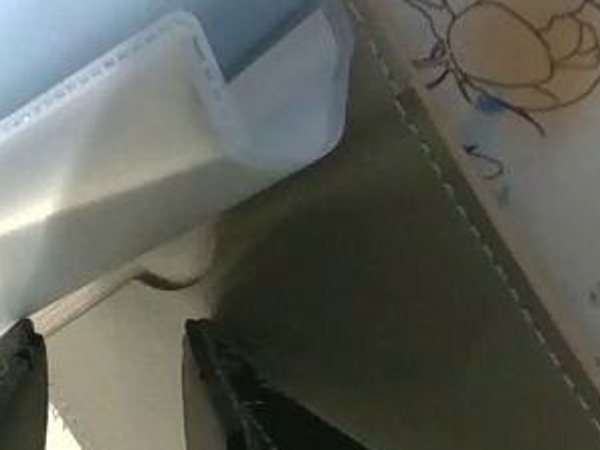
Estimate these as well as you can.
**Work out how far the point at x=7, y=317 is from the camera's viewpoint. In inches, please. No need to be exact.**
Around 5 in

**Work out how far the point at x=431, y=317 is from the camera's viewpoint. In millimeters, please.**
Around 131 mm

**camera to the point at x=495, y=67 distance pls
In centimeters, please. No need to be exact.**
Around 12 cm

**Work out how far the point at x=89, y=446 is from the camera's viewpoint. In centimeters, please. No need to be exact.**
Around 18 cm

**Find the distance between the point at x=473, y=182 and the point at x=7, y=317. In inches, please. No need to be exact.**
Around 3 in

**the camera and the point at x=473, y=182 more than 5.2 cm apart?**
Yep

